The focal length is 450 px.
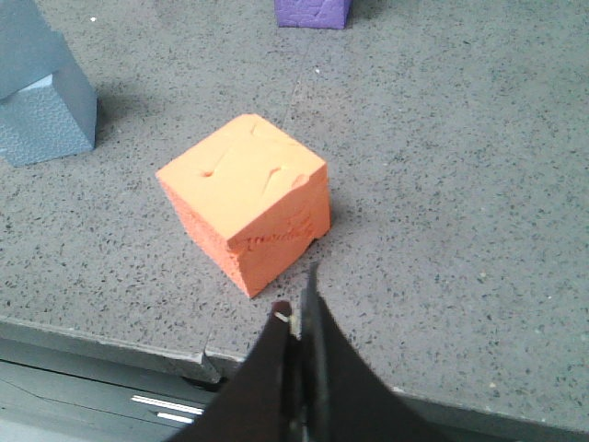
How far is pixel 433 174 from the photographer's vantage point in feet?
0.928

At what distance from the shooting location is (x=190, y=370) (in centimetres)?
23.9

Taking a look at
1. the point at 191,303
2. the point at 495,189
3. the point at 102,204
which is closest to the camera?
the point at 191,303

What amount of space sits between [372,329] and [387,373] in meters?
0.022

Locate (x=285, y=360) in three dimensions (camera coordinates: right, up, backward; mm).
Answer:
(-1, -28, -85)

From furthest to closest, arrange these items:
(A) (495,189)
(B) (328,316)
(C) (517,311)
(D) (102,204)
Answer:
(D) (102,204) → (A) (495,189) → (C) (517,311) → (B) (328,316)

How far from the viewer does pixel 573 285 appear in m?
0.231

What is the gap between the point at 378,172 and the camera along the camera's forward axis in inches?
11.35

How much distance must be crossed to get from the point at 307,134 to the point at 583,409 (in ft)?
0.707

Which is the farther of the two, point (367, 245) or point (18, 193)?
point (18, 193)

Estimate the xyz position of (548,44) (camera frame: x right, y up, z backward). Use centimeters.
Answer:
(19.4, 12.5, -34.7)

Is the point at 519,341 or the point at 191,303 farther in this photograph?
the point at 191,303

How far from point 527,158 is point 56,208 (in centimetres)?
30.2

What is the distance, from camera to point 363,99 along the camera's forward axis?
0.331 m

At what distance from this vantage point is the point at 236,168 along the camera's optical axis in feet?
0.727

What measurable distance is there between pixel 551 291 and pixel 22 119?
1.072 ft

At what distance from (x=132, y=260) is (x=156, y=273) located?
19mm

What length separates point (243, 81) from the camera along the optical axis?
0.358 m

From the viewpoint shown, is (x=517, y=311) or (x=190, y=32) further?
(x=190, y=32)

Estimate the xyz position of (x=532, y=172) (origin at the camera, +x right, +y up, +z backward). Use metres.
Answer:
(0.146, 0.023, -0.276)

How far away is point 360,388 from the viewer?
0.074 metres

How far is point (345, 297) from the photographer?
240 mm

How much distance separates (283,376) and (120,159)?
0.905 feet
